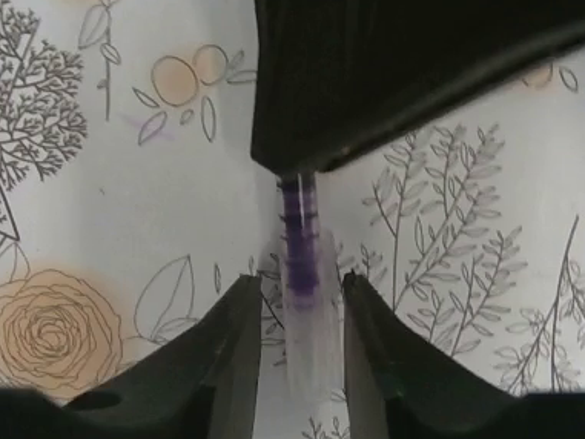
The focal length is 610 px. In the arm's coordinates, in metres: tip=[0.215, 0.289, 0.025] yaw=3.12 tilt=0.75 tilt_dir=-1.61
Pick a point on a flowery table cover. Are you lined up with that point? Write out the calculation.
Flowery table cover: at (42, 197)
Where the gripper would land, going straight down: (302, 282)
Error right in the image ~ -0.068 m
Error up in the image ~ 0.022 m
Image right, in the arm's axes = (cos(yaw), sin(yaw)) = (cos(3.12), sin(3.12)) = (-1.000, 0.022)
Image up, in the arm's axes = (-sin(yaw), cos(yaw)) = (-0.022, -1.000)
Move = error right * image right + error up * image up = -0.068 * (-1.000, 0.022) + 0.022 * (-0.022, -1.000) = (0.068, -0.023) m
Target = tip + move = (0.215, 0.289) + (0.068, -0.023) = (0.283, 0.266) m
Length of the move = sqrt(0.068**2 + (-0.023)**2) = 0.072 m
Lined up (within 0.02 m)? 0.072 >= 0.02, so no
